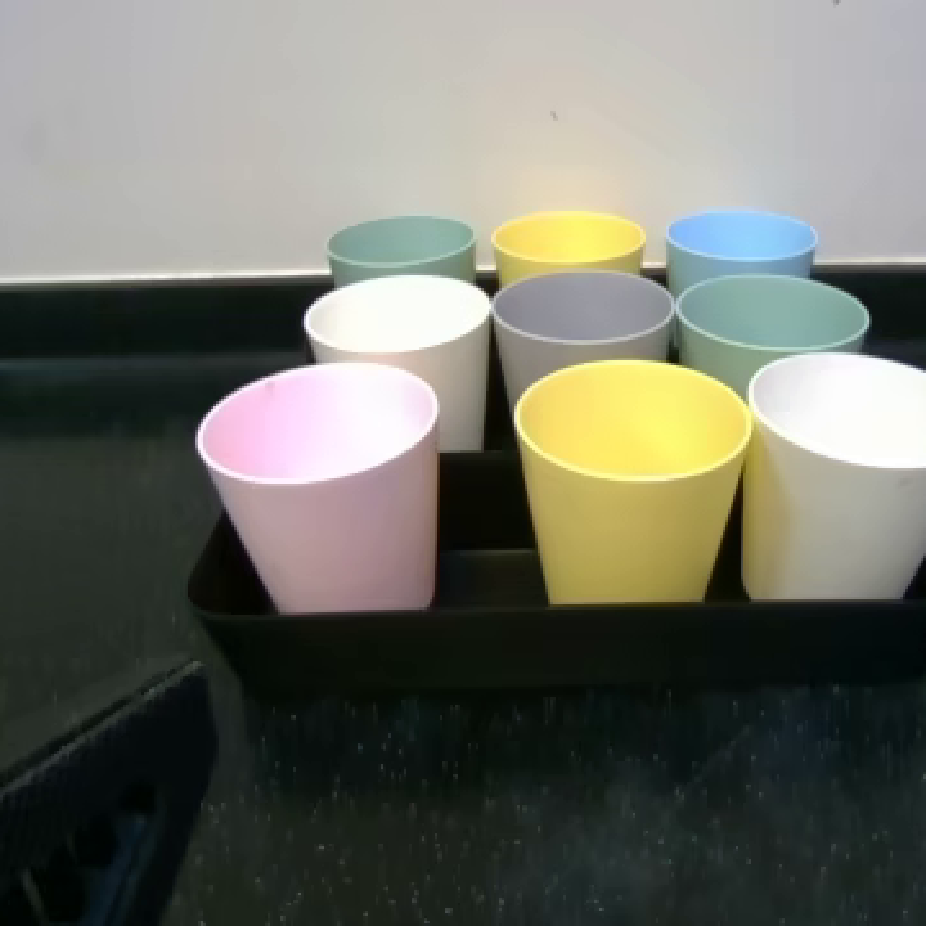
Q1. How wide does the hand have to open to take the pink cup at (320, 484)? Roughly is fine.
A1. roughly 7 cm

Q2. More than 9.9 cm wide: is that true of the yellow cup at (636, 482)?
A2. nope

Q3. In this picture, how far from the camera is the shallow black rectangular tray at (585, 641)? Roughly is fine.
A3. roughly 27 cm

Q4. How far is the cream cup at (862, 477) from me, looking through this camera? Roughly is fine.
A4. roughly 25 cm

